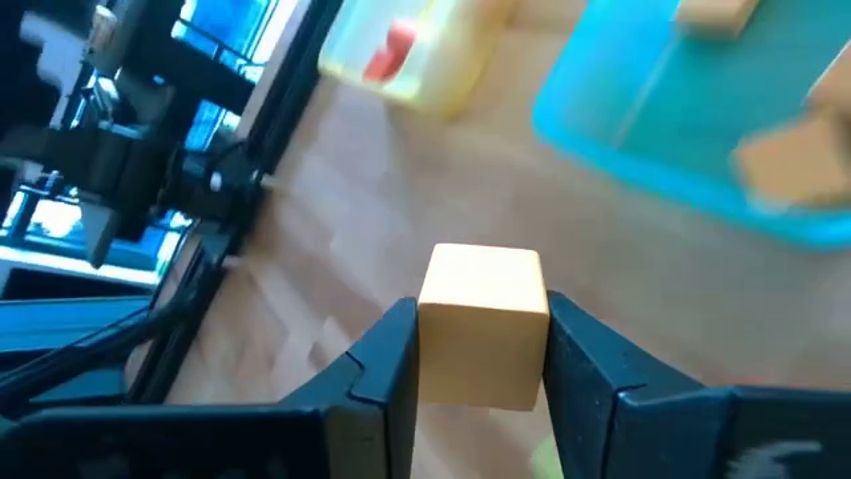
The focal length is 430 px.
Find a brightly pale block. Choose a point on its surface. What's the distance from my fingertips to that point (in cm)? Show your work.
Where the fingertips would meet: pixel (476, 315), depth ≈ 10.9 cm
Brightly pale block: pixel (483, 308), depth ≈ 9.2 cm
Ahead = object depth - fingertip depth = 9.2 - 10.9 = -1.7 cm
Right of the fingertips ≈ 0.0 cm
Down from the fingertips ≈ -0.4 cm
Total distance = √(ahead² + right² + down²) = √((-1.7)² + 0.0² + (-0.4)²) = 1.7 cm
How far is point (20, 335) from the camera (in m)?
2.45
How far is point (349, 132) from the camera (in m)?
0.43
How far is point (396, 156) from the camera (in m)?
0.37
